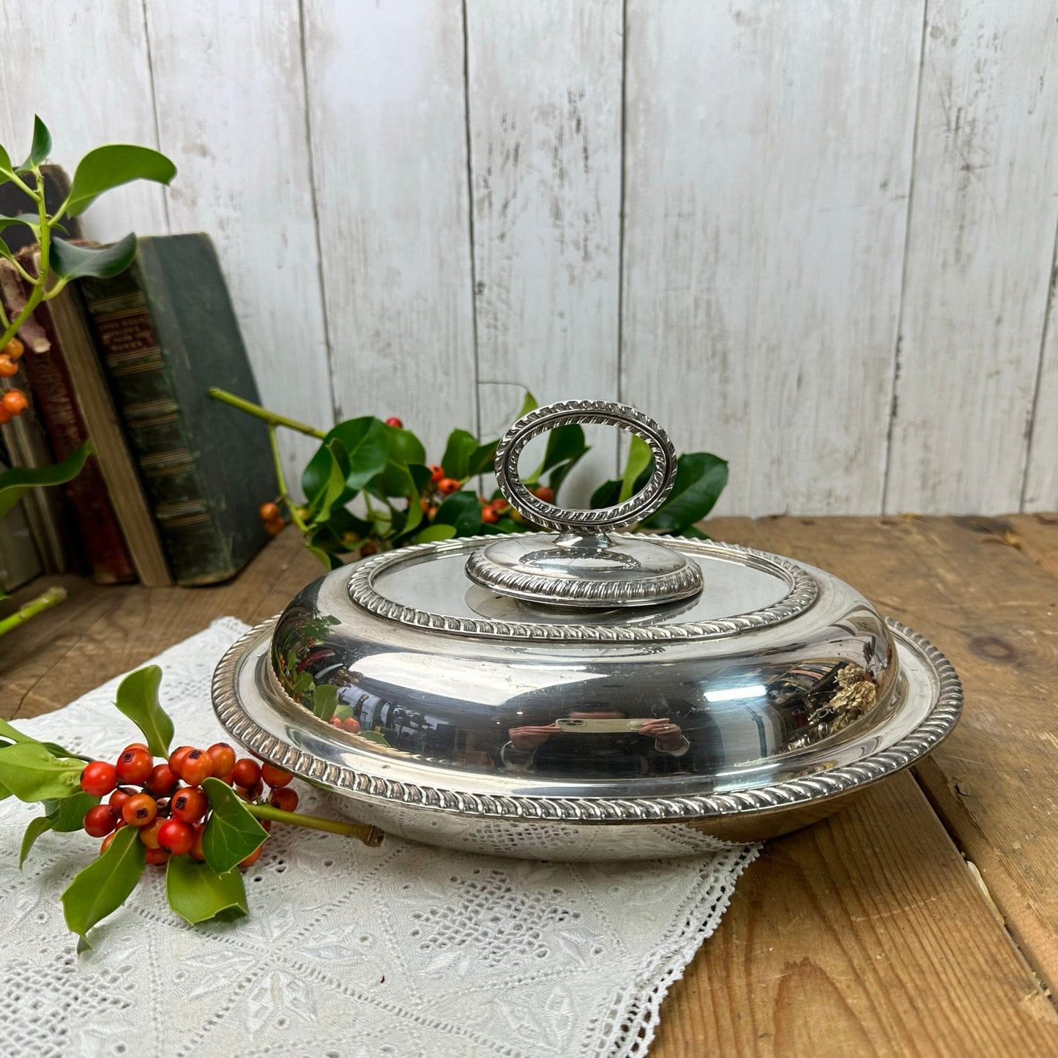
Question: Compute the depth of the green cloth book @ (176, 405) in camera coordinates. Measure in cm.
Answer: 80.2 centimeters, roughly.

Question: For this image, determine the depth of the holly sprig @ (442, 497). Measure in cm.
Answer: The depth is 80.7 centimeters.

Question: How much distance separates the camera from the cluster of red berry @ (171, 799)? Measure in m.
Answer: I'd estimate 0.502 meters.

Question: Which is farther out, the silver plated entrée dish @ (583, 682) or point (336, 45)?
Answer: Point (336, 45) is further away.

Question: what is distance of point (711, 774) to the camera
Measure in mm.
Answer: Roughly 489 millimeters from the viewpoint.

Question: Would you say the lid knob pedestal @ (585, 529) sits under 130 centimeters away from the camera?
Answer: yep

